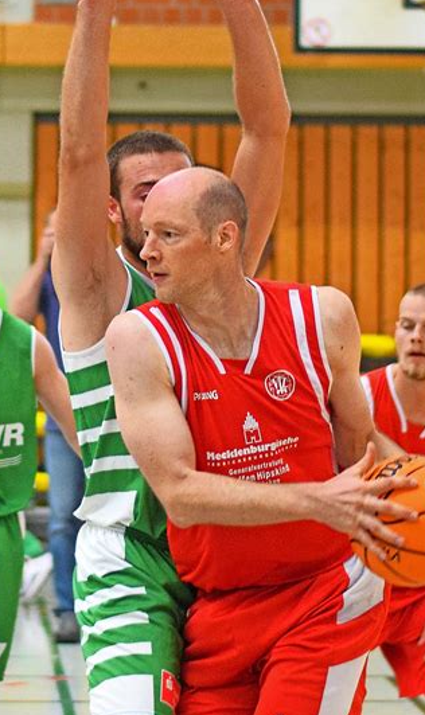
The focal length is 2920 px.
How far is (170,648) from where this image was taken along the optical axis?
5.96 metres

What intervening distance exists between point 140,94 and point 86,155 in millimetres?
17479

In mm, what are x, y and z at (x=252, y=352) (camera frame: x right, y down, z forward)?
(79, -9, 5807)

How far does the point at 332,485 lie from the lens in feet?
17.4

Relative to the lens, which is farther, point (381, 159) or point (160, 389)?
point (381, 159)

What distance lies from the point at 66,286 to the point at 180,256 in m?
0.54

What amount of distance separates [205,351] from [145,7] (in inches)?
704

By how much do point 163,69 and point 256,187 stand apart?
1644 centimetres

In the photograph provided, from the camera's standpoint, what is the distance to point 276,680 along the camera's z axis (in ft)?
19.2

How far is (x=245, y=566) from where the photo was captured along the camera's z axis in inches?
230

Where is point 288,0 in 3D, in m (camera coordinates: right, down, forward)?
(0.61, -2.86, 23.41)

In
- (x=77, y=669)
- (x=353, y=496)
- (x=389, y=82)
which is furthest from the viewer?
(x=389, y=82)

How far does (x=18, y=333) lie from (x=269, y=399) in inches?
123

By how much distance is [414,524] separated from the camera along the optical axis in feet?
18.0

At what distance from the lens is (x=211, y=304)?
5.82 meters

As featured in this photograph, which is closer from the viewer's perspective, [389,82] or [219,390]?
[219,390]

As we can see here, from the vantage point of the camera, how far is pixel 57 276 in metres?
6.24

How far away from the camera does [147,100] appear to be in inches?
927

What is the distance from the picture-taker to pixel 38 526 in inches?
840

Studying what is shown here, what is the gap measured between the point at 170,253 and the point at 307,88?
17.9m

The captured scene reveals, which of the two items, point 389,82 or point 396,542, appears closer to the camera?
point 396,542

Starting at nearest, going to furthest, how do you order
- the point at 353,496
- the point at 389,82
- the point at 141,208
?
the point at 353,496 < the point at 141,208 < the point at 389,82

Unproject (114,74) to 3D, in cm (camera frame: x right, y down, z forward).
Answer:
(-78, -227, 2344)
